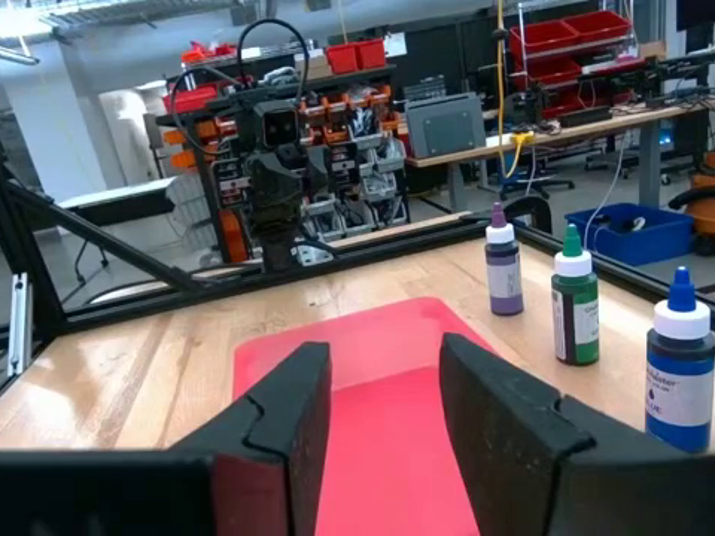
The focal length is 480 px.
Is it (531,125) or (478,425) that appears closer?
(478,425)

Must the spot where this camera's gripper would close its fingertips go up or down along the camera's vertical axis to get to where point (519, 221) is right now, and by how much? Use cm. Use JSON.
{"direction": "up", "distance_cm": 9.4}

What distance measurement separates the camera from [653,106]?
2.749 m

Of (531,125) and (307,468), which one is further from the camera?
(531,125)

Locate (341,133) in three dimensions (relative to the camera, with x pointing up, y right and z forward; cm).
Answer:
(64.2, -7.7, 229.1)

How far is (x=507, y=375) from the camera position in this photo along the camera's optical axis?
0.271 ft

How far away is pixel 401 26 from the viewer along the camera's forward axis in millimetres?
4034

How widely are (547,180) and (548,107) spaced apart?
1073mm

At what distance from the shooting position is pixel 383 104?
229.9 cm

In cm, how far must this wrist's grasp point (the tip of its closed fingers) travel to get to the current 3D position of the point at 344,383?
34.8

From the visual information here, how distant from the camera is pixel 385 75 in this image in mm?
2293

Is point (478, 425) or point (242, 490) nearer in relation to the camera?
point (242, 490)

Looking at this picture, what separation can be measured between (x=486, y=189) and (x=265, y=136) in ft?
10.263

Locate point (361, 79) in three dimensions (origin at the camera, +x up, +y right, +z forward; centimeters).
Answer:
(89.0, 1.6, 227.0)

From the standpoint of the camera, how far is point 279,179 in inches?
22.30

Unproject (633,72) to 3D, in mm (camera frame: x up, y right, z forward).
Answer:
(1382, 1946, 3442)

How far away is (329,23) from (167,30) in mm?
1492

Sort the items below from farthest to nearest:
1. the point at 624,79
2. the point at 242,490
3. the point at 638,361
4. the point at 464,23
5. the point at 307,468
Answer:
the point at 464,23, the point at 624,79, the point at 638,361, the point at 307,468, the point at 242,490

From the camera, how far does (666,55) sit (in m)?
3.972

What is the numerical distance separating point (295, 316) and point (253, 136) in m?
0.237

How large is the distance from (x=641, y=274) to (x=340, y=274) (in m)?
0.402

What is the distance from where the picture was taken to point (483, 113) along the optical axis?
2.552 metres

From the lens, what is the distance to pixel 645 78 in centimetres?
342.5

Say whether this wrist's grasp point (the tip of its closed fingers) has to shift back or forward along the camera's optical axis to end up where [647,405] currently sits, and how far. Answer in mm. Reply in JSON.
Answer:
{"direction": "forward", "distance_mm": 201}

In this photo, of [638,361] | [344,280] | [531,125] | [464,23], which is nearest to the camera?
[638,361]

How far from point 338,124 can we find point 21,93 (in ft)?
11.757

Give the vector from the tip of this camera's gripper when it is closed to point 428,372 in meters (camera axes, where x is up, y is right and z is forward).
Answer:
(-0.078, 0.059, 0.337)
